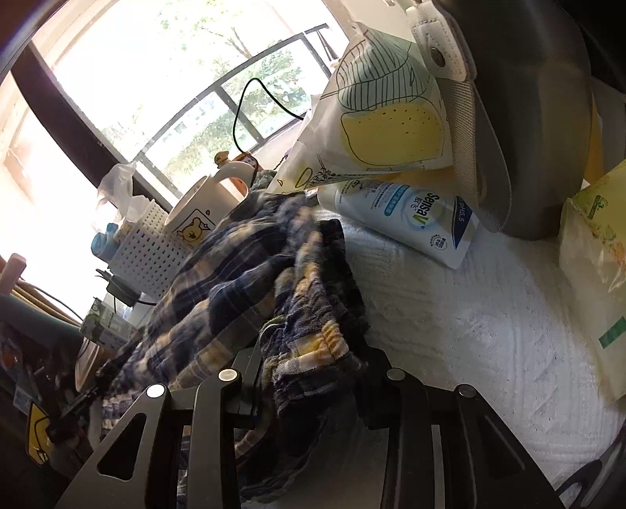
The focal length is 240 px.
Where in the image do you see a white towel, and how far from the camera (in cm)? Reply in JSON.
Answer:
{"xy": [489, 333], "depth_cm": 9.4}

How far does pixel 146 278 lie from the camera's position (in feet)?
0.881

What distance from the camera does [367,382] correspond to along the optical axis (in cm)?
7.3

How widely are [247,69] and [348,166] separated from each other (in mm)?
1811

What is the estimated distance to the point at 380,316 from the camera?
13.4cm

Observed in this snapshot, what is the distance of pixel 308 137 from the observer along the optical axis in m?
0.112

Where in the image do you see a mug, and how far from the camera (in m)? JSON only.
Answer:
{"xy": [200, 212], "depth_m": 0.254}

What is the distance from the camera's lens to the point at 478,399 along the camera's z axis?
0.056 metres

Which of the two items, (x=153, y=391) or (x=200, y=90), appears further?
(x=200, y=90)

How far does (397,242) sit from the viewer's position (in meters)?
0.157

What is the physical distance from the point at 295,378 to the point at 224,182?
27.4 cm

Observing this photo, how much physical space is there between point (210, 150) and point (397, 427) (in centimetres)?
188.2

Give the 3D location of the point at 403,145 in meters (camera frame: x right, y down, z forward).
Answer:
(0.043, -0.058, 0.097)

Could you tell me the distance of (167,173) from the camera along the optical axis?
1456mm

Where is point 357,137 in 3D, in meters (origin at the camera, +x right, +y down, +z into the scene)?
(0.021, -0.059, 0.096)

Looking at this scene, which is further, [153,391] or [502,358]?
[502,358]

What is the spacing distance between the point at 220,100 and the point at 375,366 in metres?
1.847

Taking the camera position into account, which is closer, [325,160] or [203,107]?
[325,160]

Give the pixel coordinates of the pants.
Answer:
(243, 274)

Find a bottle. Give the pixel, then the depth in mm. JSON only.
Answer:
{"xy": [411, 219], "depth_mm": 128}

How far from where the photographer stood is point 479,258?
118 millimetres

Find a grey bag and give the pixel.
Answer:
(528, 118)

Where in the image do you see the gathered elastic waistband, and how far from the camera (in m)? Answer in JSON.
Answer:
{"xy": [321, 345], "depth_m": 0.075}
